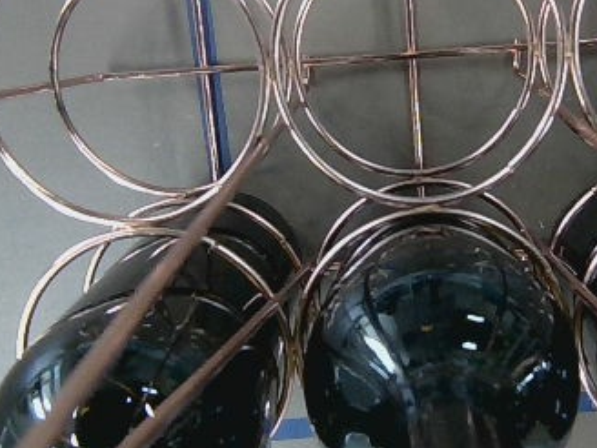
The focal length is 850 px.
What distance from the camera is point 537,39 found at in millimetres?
340

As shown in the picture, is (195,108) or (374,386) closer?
(374,386)

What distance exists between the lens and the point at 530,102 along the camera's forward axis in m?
0.350

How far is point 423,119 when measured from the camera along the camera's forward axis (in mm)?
357

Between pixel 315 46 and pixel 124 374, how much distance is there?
0.621 ft

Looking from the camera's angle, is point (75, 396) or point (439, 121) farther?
point (439, 121)

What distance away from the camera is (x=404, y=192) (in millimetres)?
363

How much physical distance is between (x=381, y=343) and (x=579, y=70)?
19.2cm

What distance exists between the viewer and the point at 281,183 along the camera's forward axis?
0.371 meters

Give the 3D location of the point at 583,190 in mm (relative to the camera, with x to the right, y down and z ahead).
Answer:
(122, -14, 352)

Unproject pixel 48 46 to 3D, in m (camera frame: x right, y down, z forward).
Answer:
(-0.104, -0.075, 0.371)

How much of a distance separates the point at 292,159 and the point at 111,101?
0.080 m

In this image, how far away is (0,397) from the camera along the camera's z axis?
22.5 centimetres

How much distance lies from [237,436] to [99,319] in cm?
4.7

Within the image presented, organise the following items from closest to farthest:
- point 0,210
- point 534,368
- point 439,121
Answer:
point 534,368 < point 439,121 < point 0,210

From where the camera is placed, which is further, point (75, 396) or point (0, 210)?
point (0, 210)

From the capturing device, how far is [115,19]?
365mm

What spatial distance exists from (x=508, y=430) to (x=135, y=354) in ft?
0.313

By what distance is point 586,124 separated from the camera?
1.114 ft

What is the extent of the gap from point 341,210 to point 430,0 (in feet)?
0.317

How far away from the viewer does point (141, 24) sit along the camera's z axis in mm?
365

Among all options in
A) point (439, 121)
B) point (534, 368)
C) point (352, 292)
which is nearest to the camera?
point (534, 368)

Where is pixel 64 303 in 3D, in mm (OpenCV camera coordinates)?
(-103, 35, 393)
